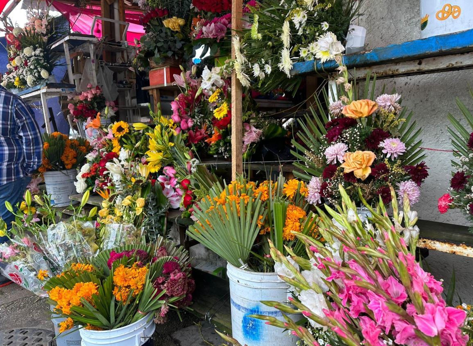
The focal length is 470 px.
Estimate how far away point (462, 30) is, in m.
1.633
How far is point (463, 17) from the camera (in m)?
1.646
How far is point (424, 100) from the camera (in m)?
2.274
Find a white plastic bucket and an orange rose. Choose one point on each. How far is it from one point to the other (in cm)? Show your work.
White plastic bucket: pixel (60, 186), depth: about 405.3 cm
Orange rose: pixel (359, 163), depth: about 179.6 cm
Difference across the image: about 201.1 cm
Depth difference = 405.3 - 179.6 = 225.7 cm
Total distance = sqrt(difference across the image^2 + depth difference^2) = sqrt(201.1^2 + 225.7^2) = 302.3 cm
